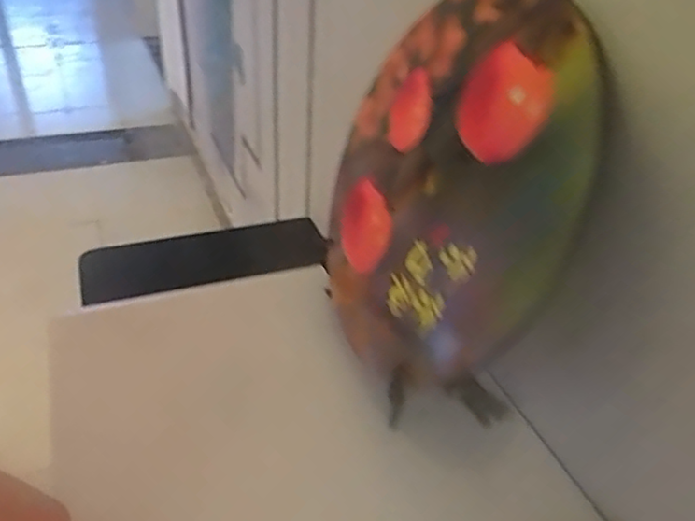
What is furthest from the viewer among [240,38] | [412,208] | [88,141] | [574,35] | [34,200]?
[88,141]

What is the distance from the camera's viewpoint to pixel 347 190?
55.4 cm

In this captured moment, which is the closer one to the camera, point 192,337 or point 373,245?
point 373,245

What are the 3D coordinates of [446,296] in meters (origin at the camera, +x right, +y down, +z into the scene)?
(0.065, 0.024, 0.409)

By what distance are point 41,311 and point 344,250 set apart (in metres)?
1.29

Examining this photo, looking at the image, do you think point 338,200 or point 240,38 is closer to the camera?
point 338,200

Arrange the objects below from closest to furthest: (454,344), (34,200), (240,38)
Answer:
(454,344), (240,38), (34,200)

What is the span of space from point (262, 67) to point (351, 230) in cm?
61.3

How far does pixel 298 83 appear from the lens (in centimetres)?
86.4

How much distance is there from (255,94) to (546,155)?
86.3cm

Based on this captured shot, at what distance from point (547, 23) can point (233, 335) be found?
1.206ft

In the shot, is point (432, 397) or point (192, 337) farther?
point (192, 337)

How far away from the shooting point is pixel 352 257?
0.52m

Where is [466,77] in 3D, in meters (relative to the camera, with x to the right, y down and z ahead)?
(0.079, -0.123, 0.424)

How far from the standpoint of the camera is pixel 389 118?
0.51 metres

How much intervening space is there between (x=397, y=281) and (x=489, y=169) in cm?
10.9

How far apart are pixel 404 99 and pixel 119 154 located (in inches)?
66.77

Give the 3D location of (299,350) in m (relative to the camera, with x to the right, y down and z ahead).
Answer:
(-0.045, 0.084, 0.571)

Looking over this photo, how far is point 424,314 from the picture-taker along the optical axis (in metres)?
0.43

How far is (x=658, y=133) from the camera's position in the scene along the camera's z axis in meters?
0.30

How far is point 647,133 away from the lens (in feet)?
0.99

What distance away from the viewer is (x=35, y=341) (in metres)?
1.54

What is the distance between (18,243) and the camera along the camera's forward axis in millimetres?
1602
